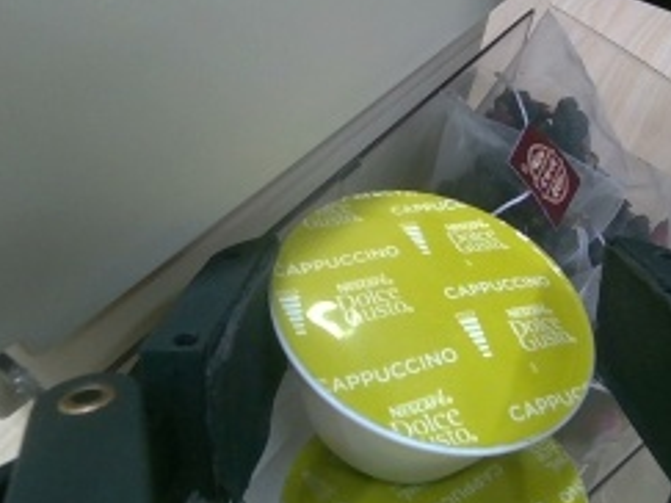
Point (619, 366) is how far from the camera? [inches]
~3.5 in
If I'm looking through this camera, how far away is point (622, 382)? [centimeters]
~8.7 cm
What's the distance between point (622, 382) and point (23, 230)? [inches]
~3.3 in
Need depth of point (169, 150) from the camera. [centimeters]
~8.3 cm
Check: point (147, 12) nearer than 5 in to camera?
yes
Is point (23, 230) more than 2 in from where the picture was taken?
yes
